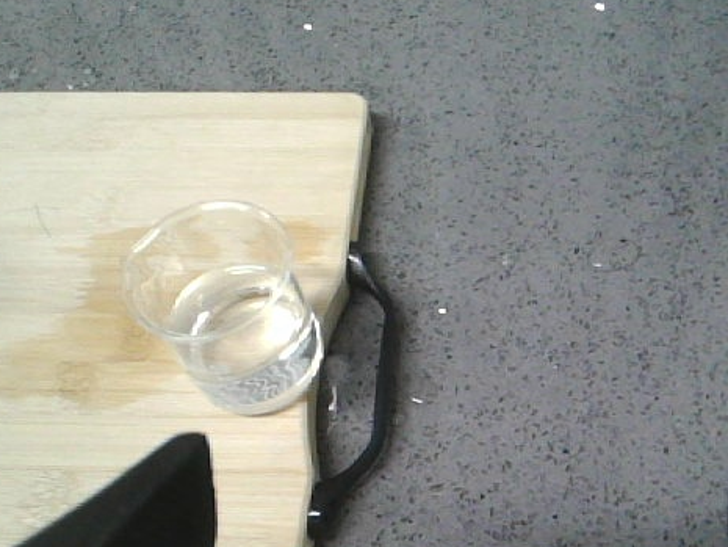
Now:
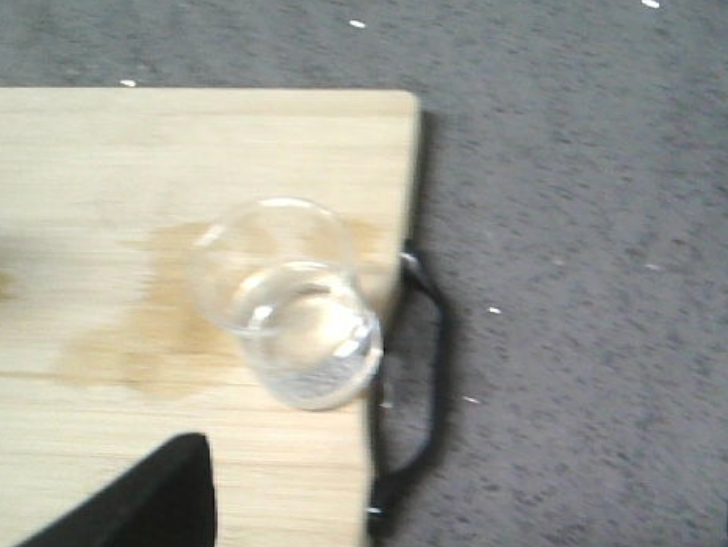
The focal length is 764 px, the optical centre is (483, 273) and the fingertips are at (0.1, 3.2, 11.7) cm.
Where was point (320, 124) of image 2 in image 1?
[266, 127]
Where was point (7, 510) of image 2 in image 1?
out of view
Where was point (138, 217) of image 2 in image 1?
[77, 223]
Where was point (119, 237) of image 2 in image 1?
[57, 244]
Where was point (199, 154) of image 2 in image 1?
[142, 158]
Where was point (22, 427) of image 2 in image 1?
out of view
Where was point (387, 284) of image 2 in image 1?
[331, 287]
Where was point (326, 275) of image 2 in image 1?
[268, 279]
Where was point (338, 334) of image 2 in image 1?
[279, 338]
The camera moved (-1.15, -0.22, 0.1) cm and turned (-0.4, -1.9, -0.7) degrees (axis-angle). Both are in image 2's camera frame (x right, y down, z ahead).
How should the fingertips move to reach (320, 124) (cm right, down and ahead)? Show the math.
Match in image 1: (266, 127)
Lens distortion: small
Without the rotation = (266, 127) rotated by (0.4, 1.9, 0.7) degrees = (295, 120)
Parallax in x = 295 - 320 = -25 px
Pixels from centre = 295 - 483 = -188 px
Depth = (focal length * move right - pixels from centre * move ahead) / parallax = (764 * (-1.15) - (-188) * 0.1) / (-25) = (-878.6 - (-18.8)) / (-25) = -859.8 / (-25) = 34.4 cm
Right of the camera = (x - centre x) * depth / focal length = (320 - 483) * 34.4 / 764 = -7.3 cm
Down from the camera = (y - centre y) * depth / focal length = (124 - 273) * 34.4 / 764 = -6.7 cm
Offset = (right, down, depth) - fingertips = (-7.3, -6.7, 34.4) - (0.1, 3.2, 11.7) = (-7.4, -9.9, 22.7) cm
Is that point where the fingertips would close? no
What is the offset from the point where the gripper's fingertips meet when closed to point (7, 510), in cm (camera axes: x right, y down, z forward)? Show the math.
Match in image 1: out of view, so can't triangulate
Depth ~ 25.3 cm
Right of the camera ~ -15.6 cm
Down from the camera ~ 7.7 cm
Offset = (right, down, depth) - fingertips = (-15.6, 7.7, 25.3) - (0.1, 3.2, 11.7) = (-15.7, 4.5, 13.6) cm
Is that point where the fingertips would close? no
